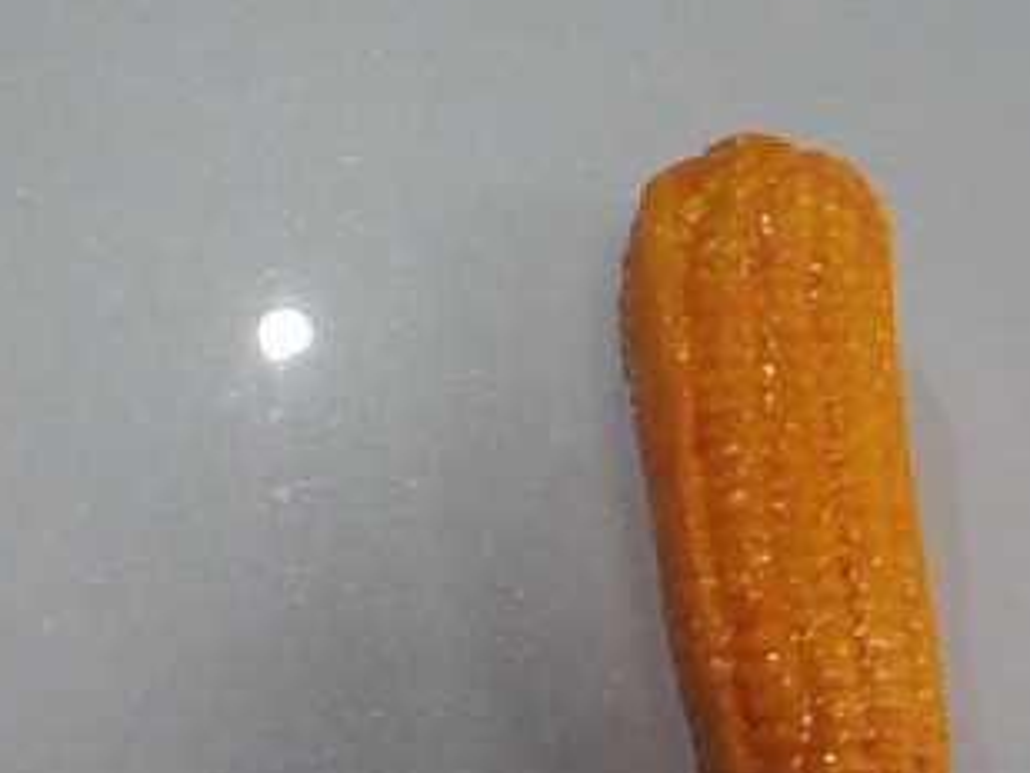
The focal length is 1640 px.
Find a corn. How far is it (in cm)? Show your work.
Pixel: (758, 308)
Edges: (663, 561), (918, 530)
Size in the image = √((918 - 663)² + (561 - 530)²) = 257 px
Actual size ≈ 3.9 cm
Depth = focal length × actual size / size in the image = 1640 × 3.9 / 257 = 24.9 cm
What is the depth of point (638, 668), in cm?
28.5
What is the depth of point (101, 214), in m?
0.334
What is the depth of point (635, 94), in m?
0.330
